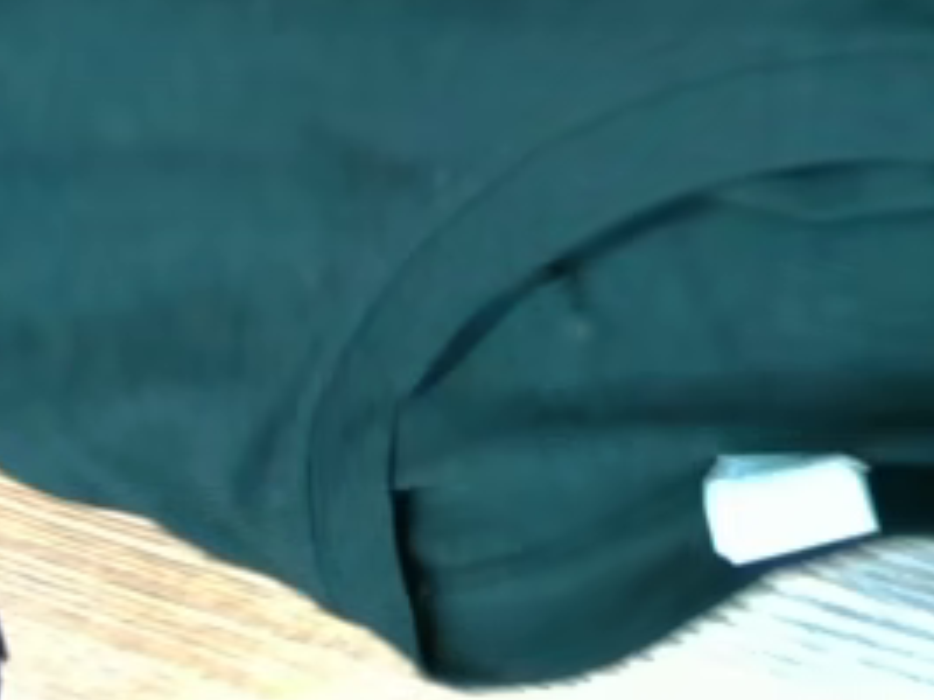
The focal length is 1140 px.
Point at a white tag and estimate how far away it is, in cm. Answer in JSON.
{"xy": [788, 498], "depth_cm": 21.7}
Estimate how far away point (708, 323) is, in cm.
22.8
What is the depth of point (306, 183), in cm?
26.2
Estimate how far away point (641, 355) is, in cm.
23.2
